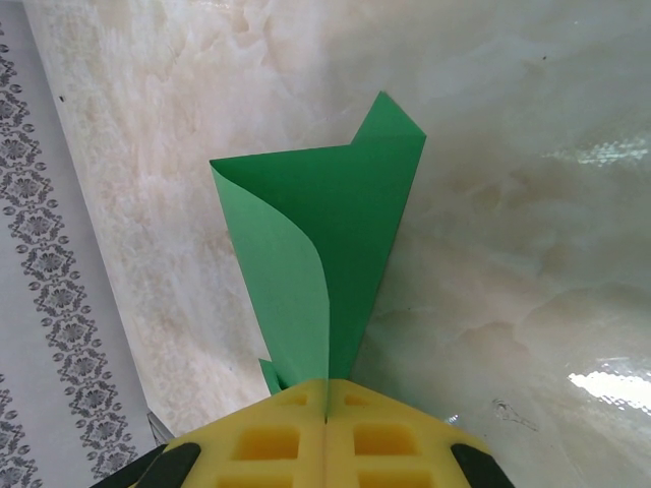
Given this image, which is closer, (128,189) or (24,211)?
(128,189)

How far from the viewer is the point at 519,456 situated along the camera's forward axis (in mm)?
124

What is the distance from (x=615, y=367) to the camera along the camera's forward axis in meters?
0.096

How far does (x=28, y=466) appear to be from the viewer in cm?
59.8

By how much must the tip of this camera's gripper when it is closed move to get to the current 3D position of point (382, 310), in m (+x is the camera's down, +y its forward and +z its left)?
(-0.011, 0.062, -0.022)

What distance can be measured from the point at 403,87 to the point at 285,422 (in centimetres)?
10.0

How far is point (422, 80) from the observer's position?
4.60 inches

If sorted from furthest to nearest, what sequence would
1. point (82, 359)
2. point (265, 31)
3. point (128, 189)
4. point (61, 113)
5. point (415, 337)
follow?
point (82, 359), point (61, 113), point (128, 189), point (265, 31), point (415, 337)

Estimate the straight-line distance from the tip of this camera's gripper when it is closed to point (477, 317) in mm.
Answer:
57

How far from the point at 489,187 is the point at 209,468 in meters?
0.094

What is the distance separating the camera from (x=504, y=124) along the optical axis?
0.335 ft

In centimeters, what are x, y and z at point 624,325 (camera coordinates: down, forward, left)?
(1.8, 9.3, -7.0)

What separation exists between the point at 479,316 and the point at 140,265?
0.407 metres

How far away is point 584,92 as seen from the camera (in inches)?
3.43

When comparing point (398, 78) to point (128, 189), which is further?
point (128, 189)

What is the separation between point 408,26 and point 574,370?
0.106m

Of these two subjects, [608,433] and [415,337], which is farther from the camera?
[415,337]

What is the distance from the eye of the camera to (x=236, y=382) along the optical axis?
30.3cm

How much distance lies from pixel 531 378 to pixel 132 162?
359 millimetres

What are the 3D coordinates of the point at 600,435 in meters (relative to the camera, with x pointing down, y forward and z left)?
(0.049, 0.103, -0.072)

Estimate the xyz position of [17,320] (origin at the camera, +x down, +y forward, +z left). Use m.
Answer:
(0.108, 0.590, 0.459)

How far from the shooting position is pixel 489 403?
12.8 centimetres

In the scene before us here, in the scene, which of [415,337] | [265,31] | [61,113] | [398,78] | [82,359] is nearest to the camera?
[398,78]

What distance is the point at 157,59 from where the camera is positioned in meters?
0.258

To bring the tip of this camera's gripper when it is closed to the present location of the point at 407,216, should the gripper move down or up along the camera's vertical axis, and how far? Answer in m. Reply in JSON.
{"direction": "up", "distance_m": 0.046}

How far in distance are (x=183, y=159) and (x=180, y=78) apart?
0.169 feet

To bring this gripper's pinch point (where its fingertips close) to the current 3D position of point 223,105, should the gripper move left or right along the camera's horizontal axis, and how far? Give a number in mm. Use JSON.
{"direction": "left", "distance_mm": 54}
